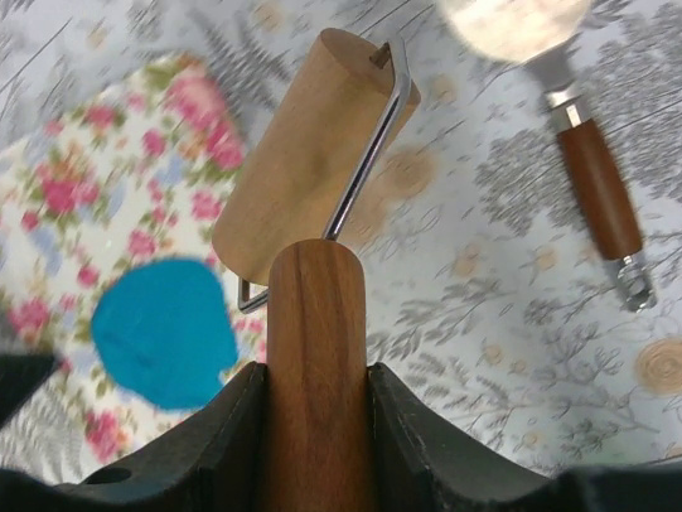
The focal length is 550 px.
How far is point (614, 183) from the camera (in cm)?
28.8
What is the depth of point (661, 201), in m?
0.31
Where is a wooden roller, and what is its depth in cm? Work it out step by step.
Position in the image: (301, 160)
Endpoints: (243, 278), (362, 39)
Size in pixels = √((362 − 243)² + (278 − 39)²) = 267 px
True size ≈ 9.5 cm
Distance = focal length × true size ÷ size in pixels = 550 × 9.5 ÷ 267 = 19.6 cm
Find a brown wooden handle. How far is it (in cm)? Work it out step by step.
Position in the image: (603, 196)
Endpoints: (574, 127), (626, 255)
Size in pixels = √((626 − 574)² + (255 − 127)²) = 138 px
True size ≈ 7.5 cm
Distance = focal length × true size ÷ size in pixels = 550 × 7.5 ÷ 138 = 29.9 cm
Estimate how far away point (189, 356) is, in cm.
38.7
